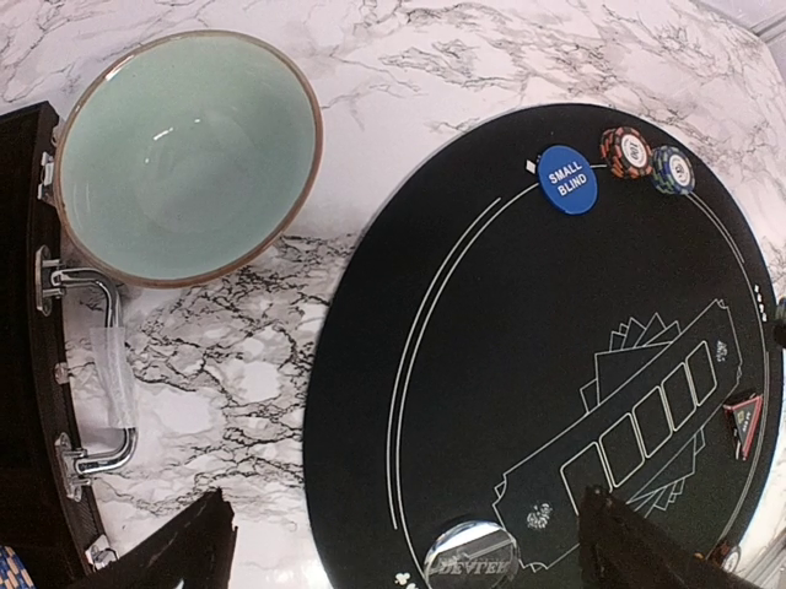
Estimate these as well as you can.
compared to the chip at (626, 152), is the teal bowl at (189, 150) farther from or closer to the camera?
closer
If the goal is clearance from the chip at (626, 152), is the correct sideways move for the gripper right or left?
left
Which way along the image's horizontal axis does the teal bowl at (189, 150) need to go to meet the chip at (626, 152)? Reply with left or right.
right
